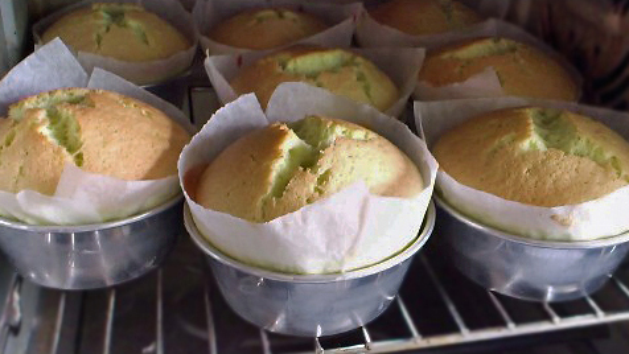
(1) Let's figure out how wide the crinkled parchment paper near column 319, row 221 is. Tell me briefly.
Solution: 3.7 inches
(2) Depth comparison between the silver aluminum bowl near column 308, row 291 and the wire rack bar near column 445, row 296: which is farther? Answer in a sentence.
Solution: That's the wire rack bar.
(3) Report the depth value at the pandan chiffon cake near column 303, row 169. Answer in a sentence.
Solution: I'd estimate 15.9 inches.
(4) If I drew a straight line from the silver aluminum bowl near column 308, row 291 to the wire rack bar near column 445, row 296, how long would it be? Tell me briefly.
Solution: approx 4.7 inches
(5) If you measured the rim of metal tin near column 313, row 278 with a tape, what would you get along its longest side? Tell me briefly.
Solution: 3.5 inches.
